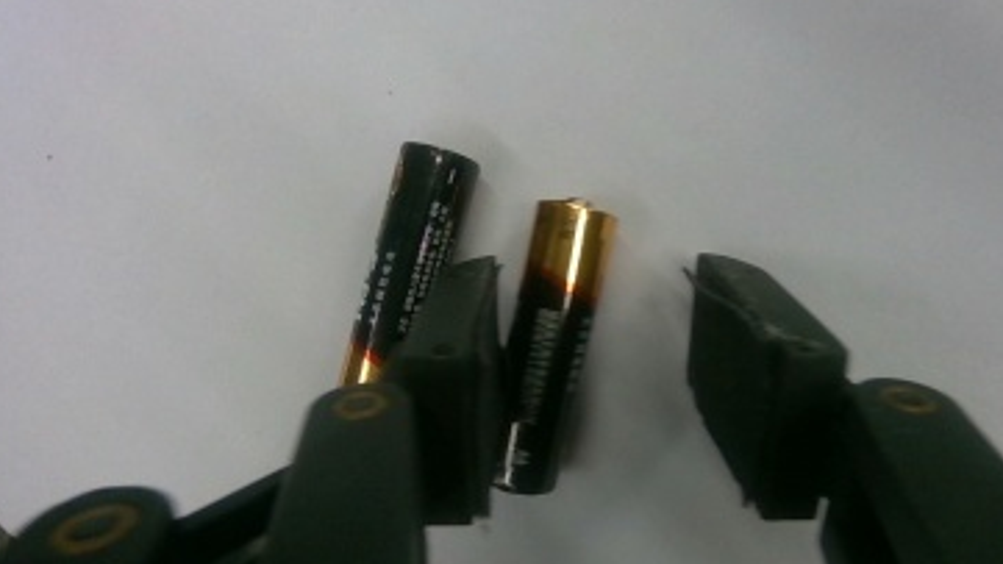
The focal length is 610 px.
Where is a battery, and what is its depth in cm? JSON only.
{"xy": [570, 243], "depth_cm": 10.1}
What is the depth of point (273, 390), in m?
0.121
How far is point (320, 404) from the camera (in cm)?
7.0
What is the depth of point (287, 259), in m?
0.119
